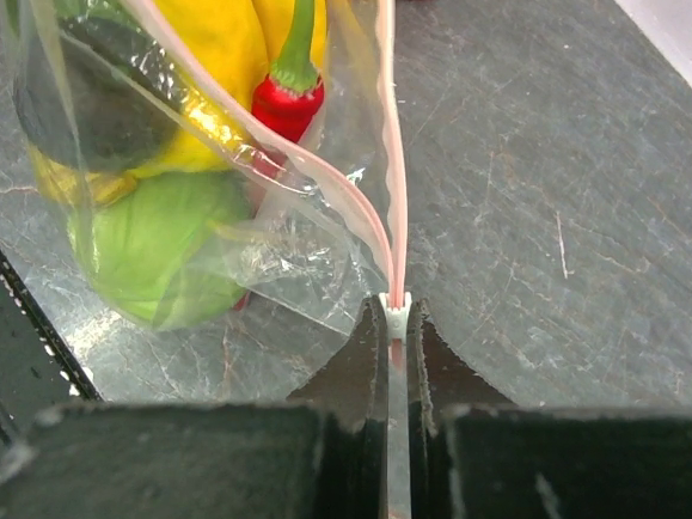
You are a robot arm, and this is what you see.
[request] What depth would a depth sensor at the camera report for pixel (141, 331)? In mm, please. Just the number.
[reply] 395
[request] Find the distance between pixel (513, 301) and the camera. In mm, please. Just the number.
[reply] 454
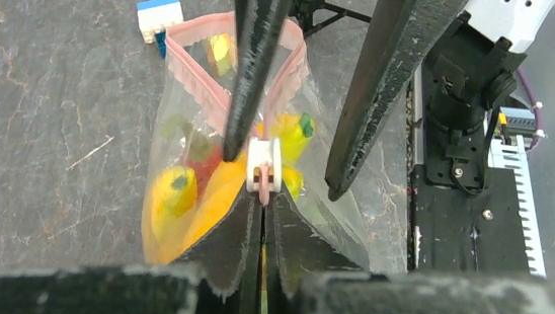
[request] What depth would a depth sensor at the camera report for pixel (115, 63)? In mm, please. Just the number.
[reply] 626
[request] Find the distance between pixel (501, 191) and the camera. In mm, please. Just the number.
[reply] 495
